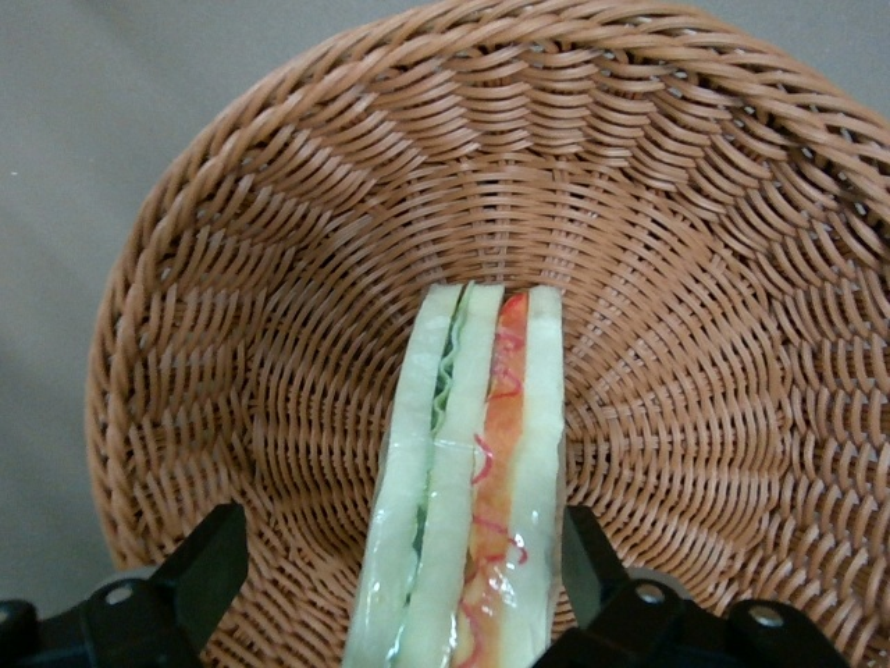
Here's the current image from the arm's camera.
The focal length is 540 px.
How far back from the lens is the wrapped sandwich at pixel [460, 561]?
13.9 centimetres
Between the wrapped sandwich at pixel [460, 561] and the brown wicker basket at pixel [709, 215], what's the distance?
14.5 centimetres
